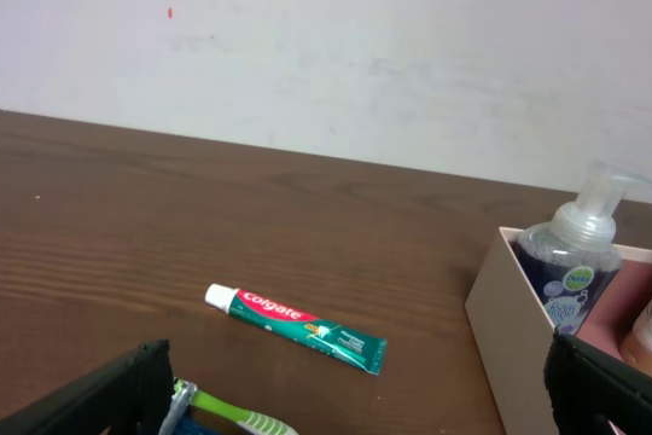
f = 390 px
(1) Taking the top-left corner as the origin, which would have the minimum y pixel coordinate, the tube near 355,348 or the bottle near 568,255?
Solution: The bottle
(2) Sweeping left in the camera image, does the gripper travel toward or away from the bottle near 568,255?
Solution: Away from
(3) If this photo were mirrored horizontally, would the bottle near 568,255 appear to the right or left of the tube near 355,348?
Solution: Left
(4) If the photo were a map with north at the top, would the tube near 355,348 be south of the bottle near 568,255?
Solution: Yes
